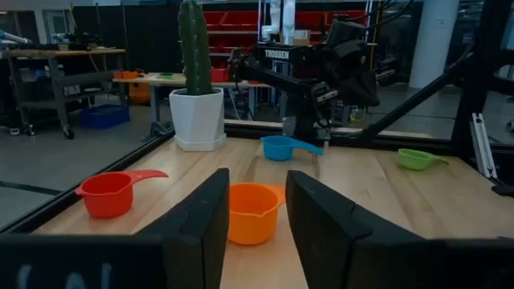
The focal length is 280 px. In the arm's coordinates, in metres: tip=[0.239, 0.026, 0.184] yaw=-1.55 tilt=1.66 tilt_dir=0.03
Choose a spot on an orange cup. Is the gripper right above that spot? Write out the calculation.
Orange cup: at (257, 198)
Spot straight below the gripper: below the image
Offset right in the image ≈ 0.024 m
Offset up in the image ≈ 0.272 m
Image right, in the arm's axes = (cos(yaw), sin(yaw)) = (cos(-1.55), sin(-1.55)) = (0.021, -1.000)
Image up, in the arm's axes = (-sin(yaw), cos(yaw)) = (1.000, 0.021)
Move = offset right * image right + offset up * image up = 0.024 * (0.021, -1.000) + 0.272 * (1.000, 0.021) = (0.273, -0.018) m
Goal = tip + move = (0.239, 0.026) + (0.273, -0.018) = (0.512, 0.008) m
Length of the move = sqrt(0.273^2 + (-0.018)^2) = 0.274 m
Lined up (within 0.02 m)? 0.274 >= 0.02, so no
